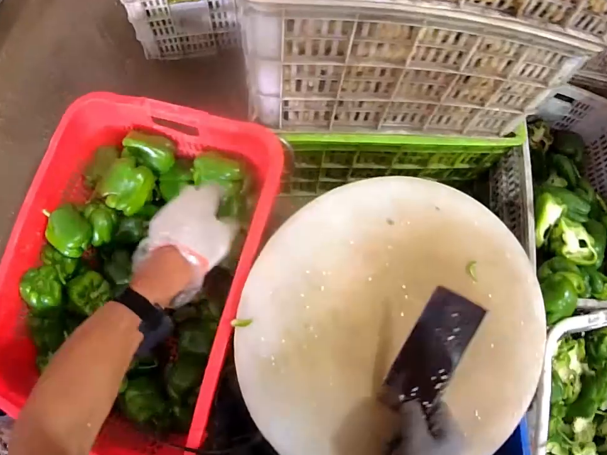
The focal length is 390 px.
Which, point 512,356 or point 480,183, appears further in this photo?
point 480,183

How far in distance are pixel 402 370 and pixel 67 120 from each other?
2.276 ft

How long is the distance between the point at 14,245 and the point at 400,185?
64.9cm

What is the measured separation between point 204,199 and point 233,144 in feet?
0.692

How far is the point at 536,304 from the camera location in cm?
52.5

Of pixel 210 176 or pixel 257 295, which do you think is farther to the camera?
pixel 210 176

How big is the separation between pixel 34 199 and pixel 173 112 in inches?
11.76

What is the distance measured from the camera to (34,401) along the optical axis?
0.786ft

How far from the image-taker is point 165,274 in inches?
16.63

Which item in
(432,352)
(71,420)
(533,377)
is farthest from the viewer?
(533,377)

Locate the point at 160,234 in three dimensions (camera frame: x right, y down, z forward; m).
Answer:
(-0.167, 0.009, 0.431)

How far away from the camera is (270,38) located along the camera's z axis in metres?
0.412

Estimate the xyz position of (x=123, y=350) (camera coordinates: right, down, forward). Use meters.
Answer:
(-0.171, 0.121, 0.331)

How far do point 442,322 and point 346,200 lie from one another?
0.221 metres

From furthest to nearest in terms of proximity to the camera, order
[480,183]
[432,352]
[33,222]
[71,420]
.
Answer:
[480,183] > [33,222] > [432,352] > [71,420]

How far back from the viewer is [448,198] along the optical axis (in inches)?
22.47

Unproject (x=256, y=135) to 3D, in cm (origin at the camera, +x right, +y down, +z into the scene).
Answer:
(-7.5, -14.7, 60.2)

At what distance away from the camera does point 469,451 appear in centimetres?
45.8

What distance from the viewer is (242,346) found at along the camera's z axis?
49.5 centimetres

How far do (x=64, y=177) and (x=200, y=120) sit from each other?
0.300 metres

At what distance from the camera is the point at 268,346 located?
49.5 cm

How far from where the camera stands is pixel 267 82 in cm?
50.2
